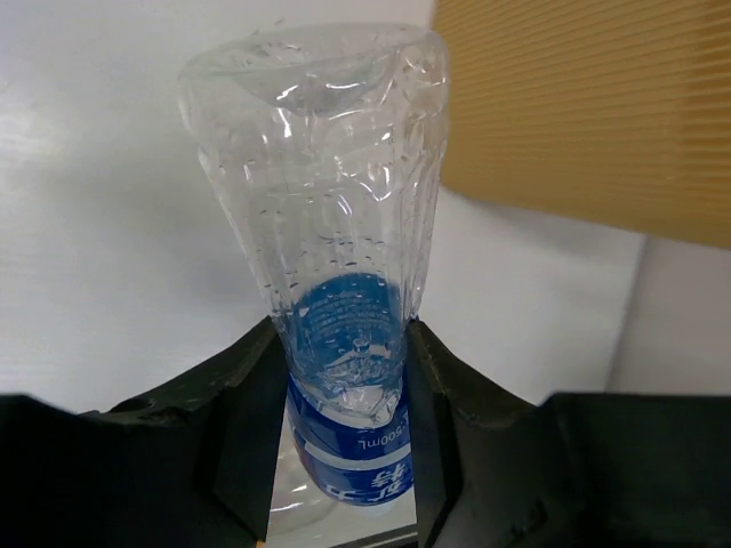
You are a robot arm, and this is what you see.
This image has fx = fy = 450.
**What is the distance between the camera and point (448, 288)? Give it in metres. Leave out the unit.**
0.408

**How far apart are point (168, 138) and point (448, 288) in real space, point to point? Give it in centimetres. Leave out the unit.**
25.7

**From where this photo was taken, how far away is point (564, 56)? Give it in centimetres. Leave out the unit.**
24.4

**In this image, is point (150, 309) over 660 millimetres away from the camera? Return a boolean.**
false

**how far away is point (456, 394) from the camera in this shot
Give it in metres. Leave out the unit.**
0.083

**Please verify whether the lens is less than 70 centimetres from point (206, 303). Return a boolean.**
true

